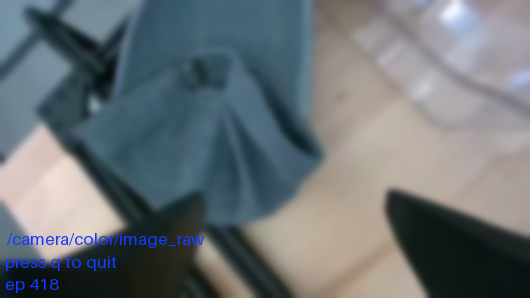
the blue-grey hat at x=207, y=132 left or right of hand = left
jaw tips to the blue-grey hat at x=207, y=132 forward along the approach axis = 121 millimetres
